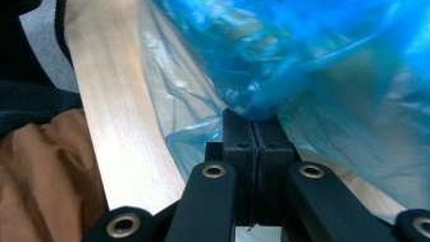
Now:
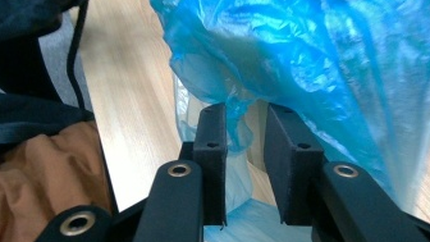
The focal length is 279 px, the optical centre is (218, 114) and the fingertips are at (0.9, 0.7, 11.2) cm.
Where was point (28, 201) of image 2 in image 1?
[11, 203]
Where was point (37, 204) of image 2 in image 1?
[22, 206]
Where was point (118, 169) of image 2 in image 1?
[109, 166]
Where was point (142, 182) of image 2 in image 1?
[136, 181]
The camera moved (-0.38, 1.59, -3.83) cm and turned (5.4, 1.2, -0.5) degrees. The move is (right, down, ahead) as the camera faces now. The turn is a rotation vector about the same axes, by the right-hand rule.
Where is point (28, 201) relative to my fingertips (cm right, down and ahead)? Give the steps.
Match in image 1: (11, 203)
Lens distortion: small
Corrected for the turn = (11, 203) rotated by (-5.4, -1.2, 0.5) degrees = (-7, 233)
Shift in x = -7 - 28 = -35 px
Pixels from centre = -7 - 218 = -225 px
Depth = (focal length * move right - pixels from centre * move ahead) / shift = (279 * (-0.38) - (-225) * (-3.83)) / (-35) = (-106.02 - 861.75) / (-35) = -967.77 / (-35) = 27.7 cm
Right of the camera = (x - centre x) * depth / focal length = (28 - 218) * 27.7 / 279 = -18.9 cm
Down from the camera = (y - centre y) * depth / focal length = (201 - 114) * 27.7 / 279 = 8.6 cm
Offset = (right, down, depth) - fingertips = (-18.9, 8.6, 27.7) - (0.9, 0.7, 11.2) = (-19.8, 7.9, 16.5) cm
Between the fingers? no
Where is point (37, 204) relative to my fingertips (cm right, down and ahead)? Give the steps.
Match in image 1: (22, 206)
Lens distortion: small
Corrected for the turn = (22, 206) rotated by (-5.4, -1.2, 0.5) degrees = (5, 236)
Shift in x = 5 - 37 = -32 px
Pixels from centre = 5 - 218 = -213 px
Depth = (focal length * move right - pixels from centre * move ahead) / shift = (279 * (-0.38) - (-213) * (-3.83)) / (-32) = (-106.02 - 815.79) / (-32) = -921.81 / (-32) = 28.8 cm
Right of the camera = (x - centre x) * depth / focal length = (37 - 218) * 28.8 / 279 = -18.7 cm
Down from the camera = (y - centre y) * depth / focal length = (204 - 114) * 28.8 / 279 = 9.3 cm
Offset = (right, down, depth) - fingertips = (-18.7, 9.3, 28.8) - (0.9, 0.7, 11.2) = (-19.6, 8.6, 17.6) cm
Between the fingers? no
